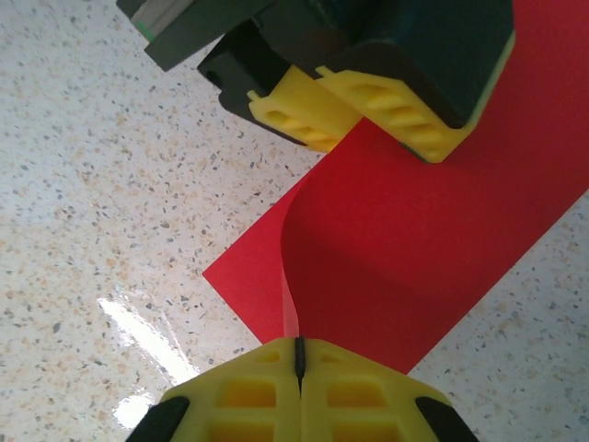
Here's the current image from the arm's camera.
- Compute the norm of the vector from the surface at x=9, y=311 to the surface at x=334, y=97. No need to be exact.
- ~19 cm
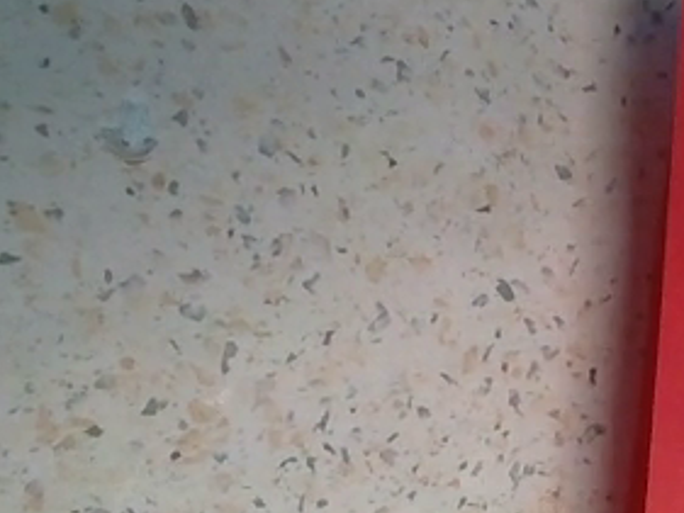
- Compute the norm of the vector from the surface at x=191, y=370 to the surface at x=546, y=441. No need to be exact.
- ~7 cm
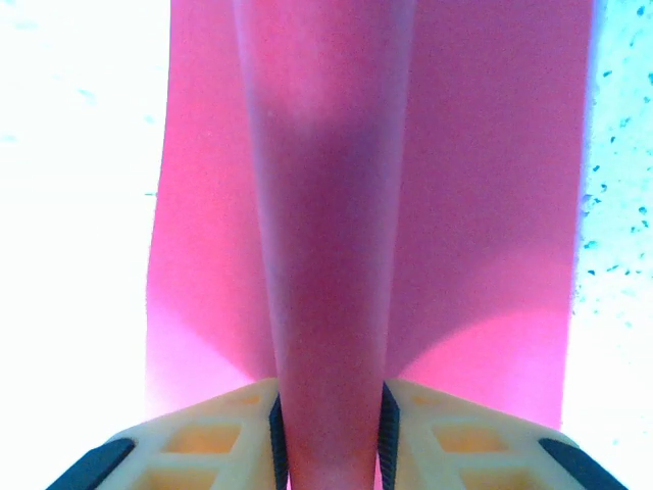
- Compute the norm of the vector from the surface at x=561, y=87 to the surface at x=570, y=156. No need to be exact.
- ~2 cm
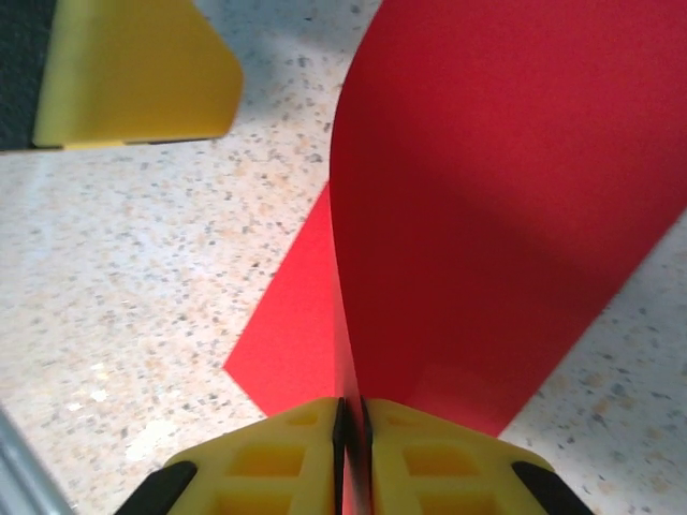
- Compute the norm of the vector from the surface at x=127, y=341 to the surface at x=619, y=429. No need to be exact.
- ~21 cm
